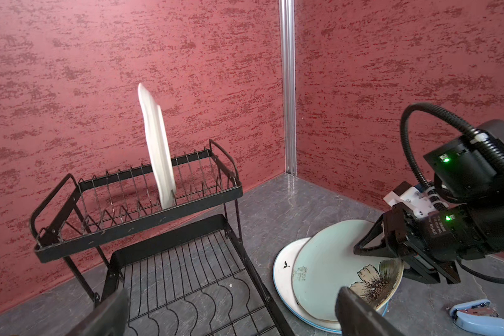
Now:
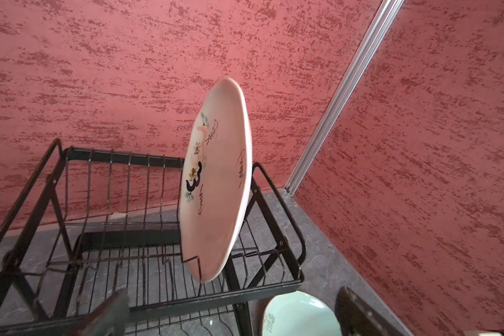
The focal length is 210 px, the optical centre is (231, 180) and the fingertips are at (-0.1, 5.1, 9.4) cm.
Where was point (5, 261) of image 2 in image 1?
[45, 229]
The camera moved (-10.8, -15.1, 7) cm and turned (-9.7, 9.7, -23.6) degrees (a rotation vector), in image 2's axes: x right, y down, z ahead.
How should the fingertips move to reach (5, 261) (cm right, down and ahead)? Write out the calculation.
Match in image 1: (45, 229)
Lens distortion: small
Without the rotation = (45, 229) rotated by (9.7, -9.7, 23.6) degrees = (-29, 97)
Shift in y = 97 - 261 = -164 px
Pixels from centre = 97 - 180 = -83 px
Depth = (focal length * move down - pixels from centre * move ahead) / shift = (210 * (-15.1) - (-83) * 7) / (-164) = (-3171 - (-581)) / (-164) = -2590 / (-164) = 15.8 cm
Right of the camera: about -17.1 cm
Down from the camera: about 5.7 cm
From the fingertips = (right, down, depth) - fingertips = (-17.1, 5.7, 15.8) - (-0.1, 5.1, 9.4) = (-17.0, 0.6, 6.4) cm
Between the fingers? no
